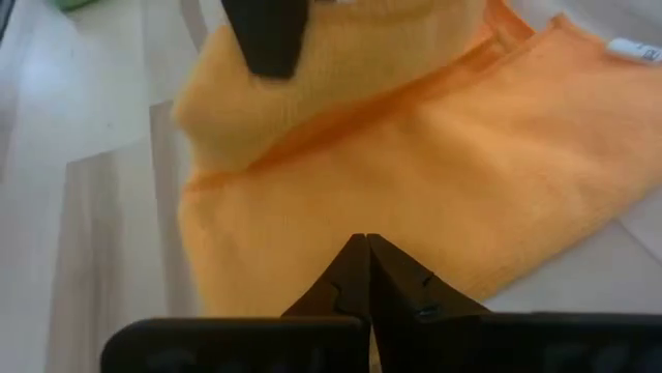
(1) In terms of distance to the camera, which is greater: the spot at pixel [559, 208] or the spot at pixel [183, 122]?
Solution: The spot at pixel [559, 208]
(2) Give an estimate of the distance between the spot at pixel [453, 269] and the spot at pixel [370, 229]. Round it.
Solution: 3 cm
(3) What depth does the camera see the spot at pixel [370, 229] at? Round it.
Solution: 14 cm
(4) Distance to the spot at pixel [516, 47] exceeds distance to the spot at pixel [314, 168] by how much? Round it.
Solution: 4 cm
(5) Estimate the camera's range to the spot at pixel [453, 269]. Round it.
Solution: 13 cm
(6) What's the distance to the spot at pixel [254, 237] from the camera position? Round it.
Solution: 14 cm
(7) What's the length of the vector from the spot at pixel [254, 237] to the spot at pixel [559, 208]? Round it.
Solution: 12 cm
